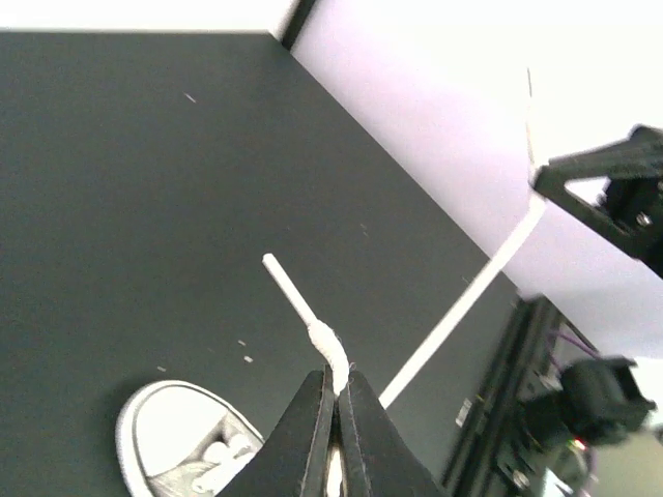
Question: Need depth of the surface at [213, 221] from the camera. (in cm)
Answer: ~46.9cm

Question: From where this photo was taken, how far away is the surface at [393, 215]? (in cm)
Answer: ~66.8cm

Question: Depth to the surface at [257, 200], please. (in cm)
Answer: ~52.5cm

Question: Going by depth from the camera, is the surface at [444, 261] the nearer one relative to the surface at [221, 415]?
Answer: No

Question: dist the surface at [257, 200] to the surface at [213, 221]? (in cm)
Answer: ~7.6cm

